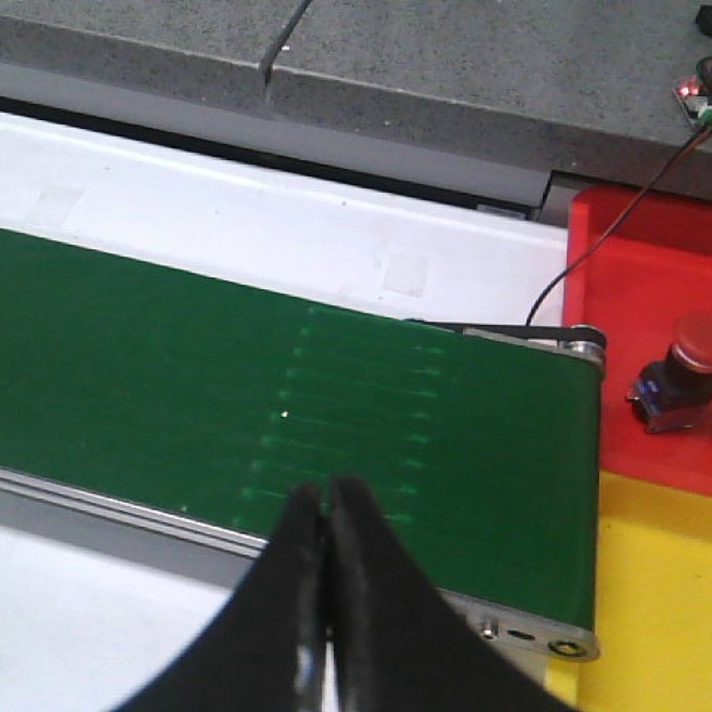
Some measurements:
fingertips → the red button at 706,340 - 13.9 inches
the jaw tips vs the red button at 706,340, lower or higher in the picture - lower
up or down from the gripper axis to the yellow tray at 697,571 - down
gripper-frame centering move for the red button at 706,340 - right 8.3 inches, then down 2.8 inches
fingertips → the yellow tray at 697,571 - 13.8 inches
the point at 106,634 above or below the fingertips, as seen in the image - below
